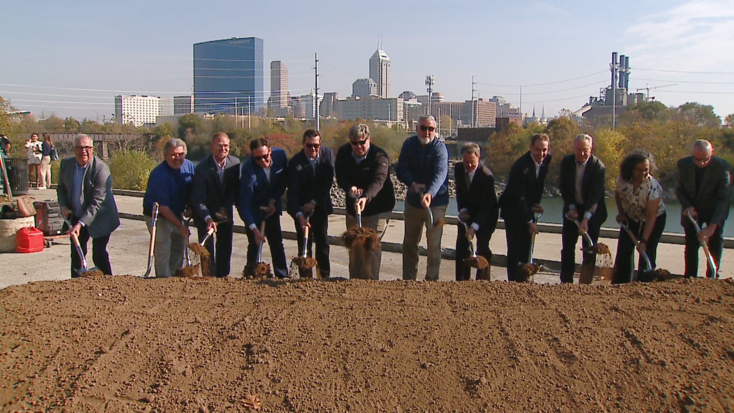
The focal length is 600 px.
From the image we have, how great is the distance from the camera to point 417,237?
6.29 m

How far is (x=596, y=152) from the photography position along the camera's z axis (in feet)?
131

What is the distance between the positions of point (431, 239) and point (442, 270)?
2821 millimetres

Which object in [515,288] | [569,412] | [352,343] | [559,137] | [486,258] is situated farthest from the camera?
[559,137]

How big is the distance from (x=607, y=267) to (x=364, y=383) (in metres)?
3.85

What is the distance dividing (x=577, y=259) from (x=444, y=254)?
6.65 feet

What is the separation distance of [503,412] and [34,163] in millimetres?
21750

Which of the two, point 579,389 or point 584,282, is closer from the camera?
point 579,389

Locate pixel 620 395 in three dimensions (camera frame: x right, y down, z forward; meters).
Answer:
(1.40, 1.04, 3.33)

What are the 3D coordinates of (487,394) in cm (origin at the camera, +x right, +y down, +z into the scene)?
(67, 104, 334)

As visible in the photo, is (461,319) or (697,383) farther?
(461,319)

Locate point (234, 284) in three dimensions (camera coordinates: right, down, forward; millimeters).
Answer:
(-1109, 650, 5039)

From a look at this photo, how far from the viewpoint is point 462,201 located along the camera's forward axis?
6.25 metres

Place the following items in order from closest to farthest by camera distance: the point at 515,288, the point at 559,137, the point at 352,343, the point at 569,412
the point at 569,412, the point at 352,343, the point at 515,288, the point at 559,137

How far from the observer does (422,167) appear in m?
6.27

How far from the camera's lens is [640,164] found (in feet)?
18.8

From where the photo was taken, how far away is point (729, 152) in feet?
111

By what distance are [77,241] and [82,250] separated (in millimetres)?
334

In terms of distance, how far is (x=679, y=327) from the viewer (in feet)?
13.1

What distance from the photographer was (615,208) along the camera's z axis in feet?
113

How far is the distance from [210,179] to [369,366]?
10.9 ft

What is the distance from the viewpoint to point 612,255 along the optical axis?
9.04m

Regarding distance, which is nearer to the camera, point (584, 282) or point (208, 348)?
point (208, 348)
